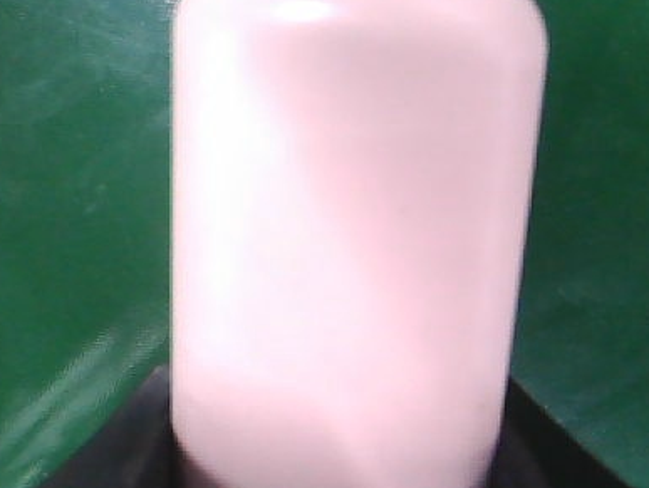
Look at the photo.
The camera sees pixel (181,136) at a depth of 9.6 cm.
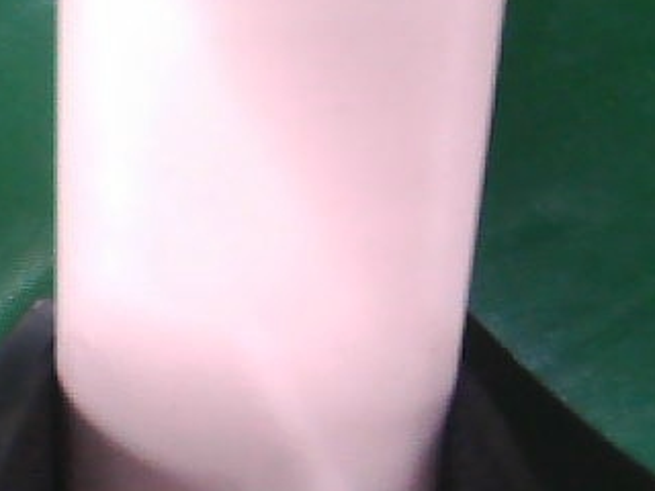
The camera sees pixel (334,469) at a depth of 8.3 cm.
